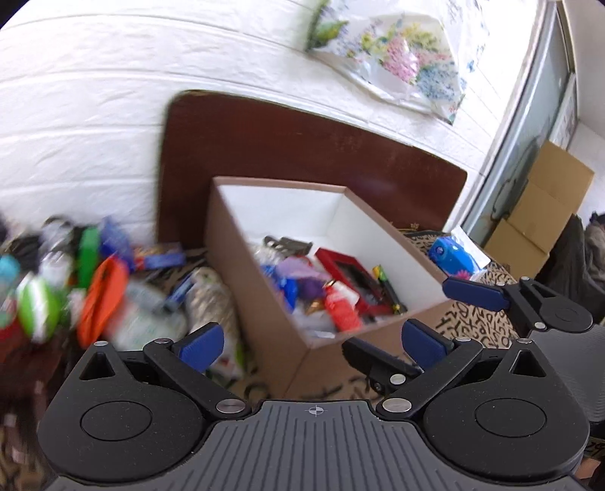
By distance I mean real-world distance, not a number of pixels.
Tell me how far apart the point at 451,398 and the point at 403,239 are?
0.40 m

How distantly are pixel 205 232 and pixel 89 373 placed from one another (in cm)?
39.2

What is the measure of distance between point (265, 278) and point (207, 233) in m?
0.22

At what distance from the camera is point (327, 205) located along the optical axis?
0.54 metres

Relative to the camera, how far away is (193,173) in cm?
36.9

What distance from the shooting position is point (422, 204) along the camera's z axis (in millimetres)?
732

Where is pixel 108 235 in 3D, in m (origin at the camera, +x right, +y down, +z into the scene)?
(-0.253, -0.026, 0.284)

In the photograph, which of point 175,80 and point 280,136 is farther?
point 280,136

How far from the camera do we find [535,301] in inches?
5.75

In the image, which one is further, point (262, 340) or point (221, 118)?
point (221, 118)

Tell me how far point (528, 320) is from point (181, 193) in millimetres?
426

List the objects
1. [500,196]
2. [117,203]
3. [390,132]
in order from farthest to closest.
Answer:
1. [500,196]
2. [390,132]
3. [117,203]

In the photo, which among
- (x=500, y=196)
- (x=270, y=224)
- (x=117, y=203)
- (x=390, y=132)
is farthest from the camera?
(x=500, y=196)

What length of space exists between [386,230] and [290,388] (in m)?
0.31

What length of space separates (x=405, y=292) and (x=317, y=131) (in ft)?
0.98

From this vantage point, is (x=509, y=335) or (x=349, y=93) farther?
(x=509, y=335)

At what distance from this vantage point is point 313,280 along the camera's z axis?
37.1cm

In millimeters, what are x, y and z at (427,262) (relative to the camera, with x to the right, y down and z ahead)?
(172, 9, 401)

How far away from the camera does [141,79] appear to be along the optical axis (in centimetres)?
25.5

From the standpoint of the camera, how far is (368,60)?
39.1 cm

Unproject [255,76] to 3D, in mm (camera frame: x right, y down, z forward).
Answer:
(-82, -258, 340)

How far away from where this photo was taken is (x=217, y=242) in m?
0.38

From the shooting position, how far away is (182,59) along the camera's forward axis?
26.8 centimetres
